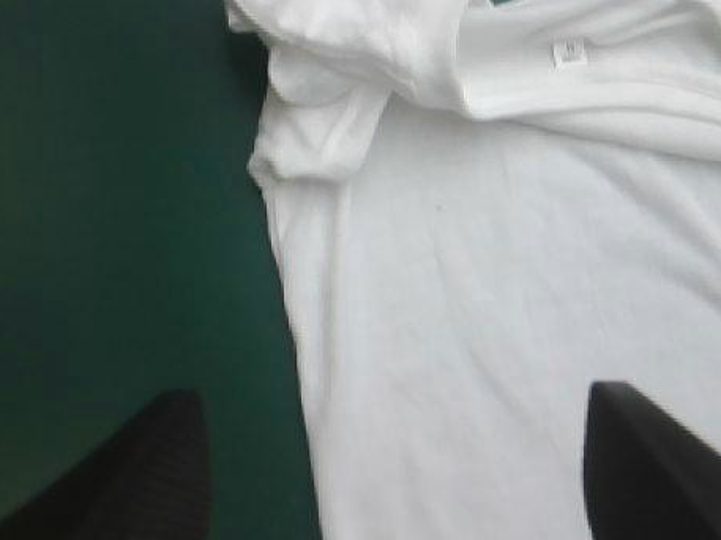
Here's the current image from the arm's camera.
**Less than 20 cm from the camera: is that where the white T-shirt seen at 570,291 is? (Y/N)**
N

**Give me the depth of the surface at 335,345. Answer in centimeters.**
33.2 cm

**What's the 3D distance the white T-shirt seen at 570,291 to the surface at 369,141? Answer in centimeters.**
11.3 cm

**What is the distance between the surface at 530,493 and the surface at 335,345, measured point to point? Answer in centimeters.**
10.3 cm

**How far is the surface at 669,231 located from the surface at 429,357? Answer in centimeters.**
12.5 cm

